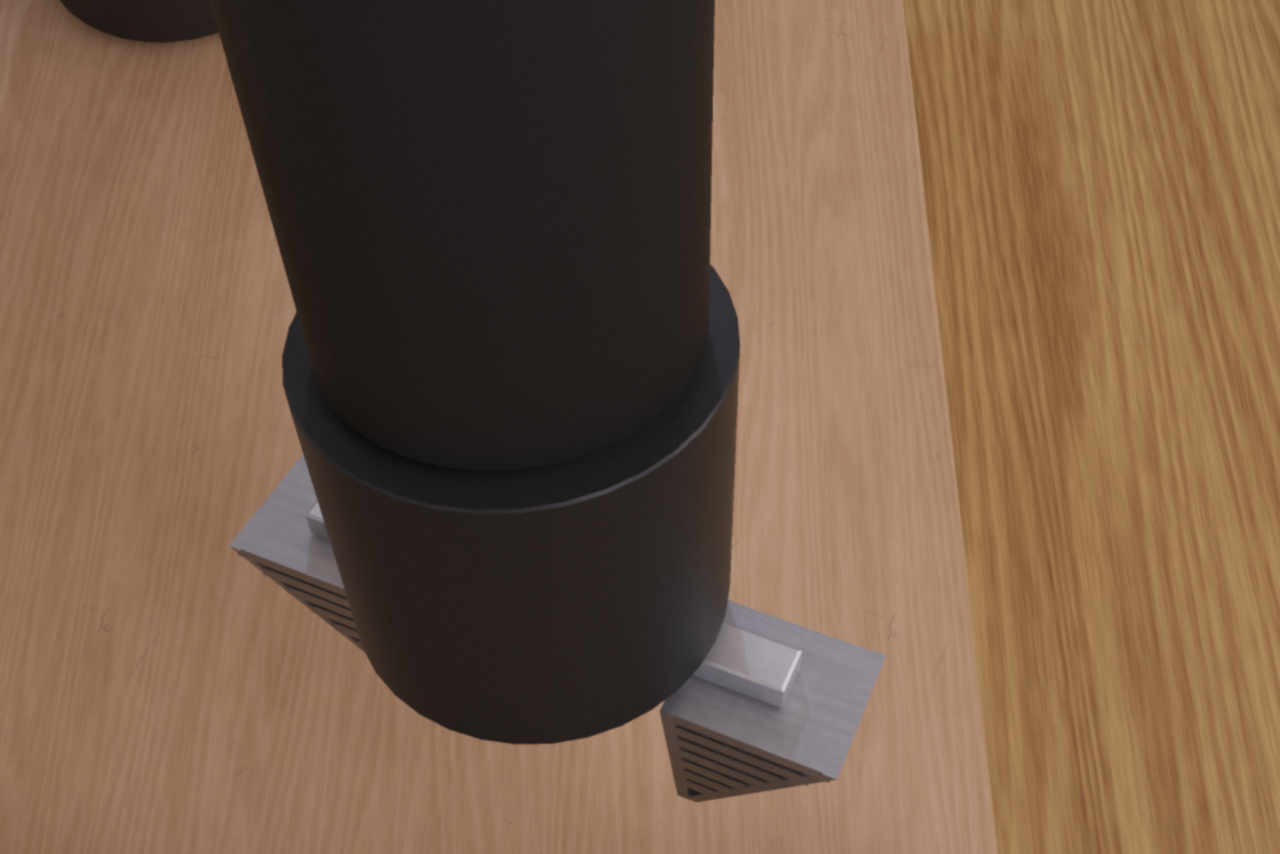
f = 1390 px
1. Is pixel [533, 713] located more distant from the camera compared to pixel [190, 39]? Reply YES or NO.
NO
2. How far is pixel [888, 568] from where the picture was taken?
479 millimeters
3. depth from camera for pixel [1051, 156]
1451 millimeters
